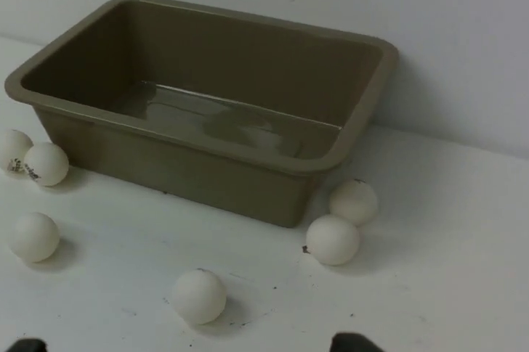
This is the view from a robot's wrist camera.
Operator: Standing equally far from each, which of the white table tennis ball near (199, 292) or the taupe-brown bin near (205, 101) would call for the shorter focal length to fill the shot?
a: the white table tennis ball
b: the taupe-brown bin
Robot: b
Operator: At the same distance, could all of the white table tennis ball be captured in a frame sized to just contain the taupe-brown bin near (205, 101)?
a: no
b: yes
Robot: b
